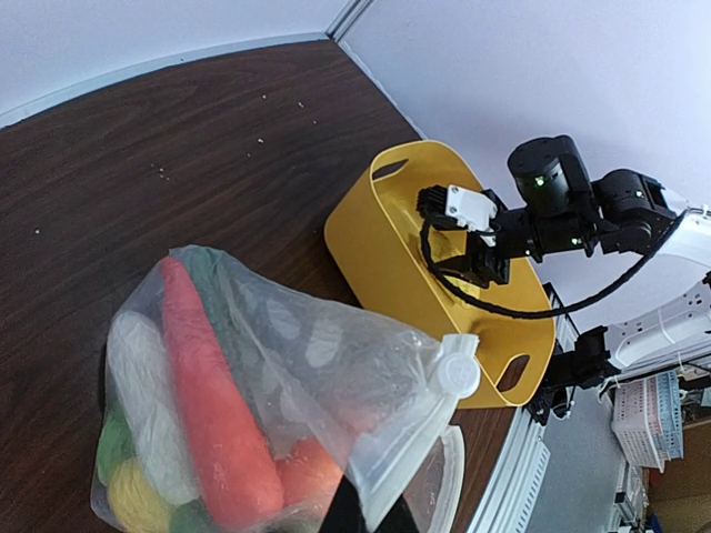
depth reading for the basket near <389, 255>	35.6 centimetres
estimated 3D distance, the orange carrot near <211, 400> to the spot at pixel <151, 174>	26.9 centimetres
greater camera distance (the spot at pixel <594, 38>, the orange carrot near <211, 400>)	the spot at pixel <594, 38>
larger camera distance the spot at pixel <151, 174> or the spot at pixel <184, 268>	the spot at pixel <151, 174>
